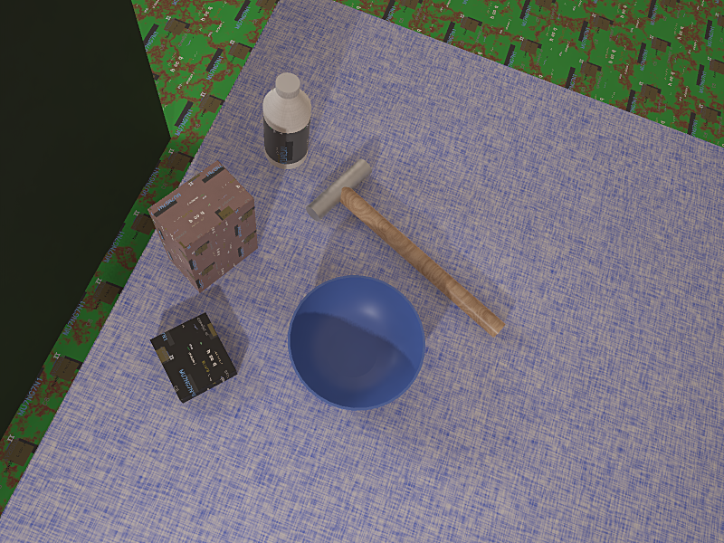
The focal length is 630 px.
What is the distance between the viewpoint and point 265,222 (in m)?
0.885

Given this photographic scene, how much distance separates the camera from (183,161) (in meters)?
1.677

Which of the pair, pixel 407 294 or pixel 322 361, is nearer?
pixel 322 361

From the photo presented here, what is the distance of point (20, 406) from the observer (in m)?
1.415

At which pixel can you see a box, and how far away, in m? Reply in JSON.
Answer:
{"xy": [194, 357], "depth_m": 0.781}

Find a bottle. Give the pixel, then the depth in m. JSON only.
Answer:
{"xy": [286, 123], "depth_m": 0.813}

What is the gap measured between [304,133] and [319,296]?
222 millimetres

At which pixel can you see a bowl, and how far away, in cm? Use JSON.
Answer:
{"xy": [356, 342], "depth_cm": 83.7}

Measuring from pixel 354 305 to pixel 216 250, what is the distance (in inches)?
7.67

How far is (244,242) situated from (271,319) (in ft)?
0.357

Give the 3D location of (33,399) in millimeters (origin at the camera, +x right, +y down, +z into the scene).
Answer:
(-740, 288, 1424)

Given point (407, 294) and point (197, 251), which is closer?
point (197, 251)

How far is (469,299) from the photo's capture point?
2.806 ft

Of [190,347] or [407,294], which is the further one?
[407,294]

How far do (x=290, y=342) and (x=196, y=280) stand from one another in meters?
0.144

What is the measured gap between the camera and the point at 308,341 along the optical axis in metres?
0.817

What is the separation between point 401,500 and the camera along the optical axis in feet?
2.552

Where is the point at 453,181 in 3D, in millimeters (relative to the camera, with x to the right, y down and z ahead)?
(137, -135, 946)

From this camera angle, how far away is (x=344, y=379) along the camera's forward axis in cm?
81.7

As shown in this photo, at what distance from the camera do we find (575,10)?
2.037m
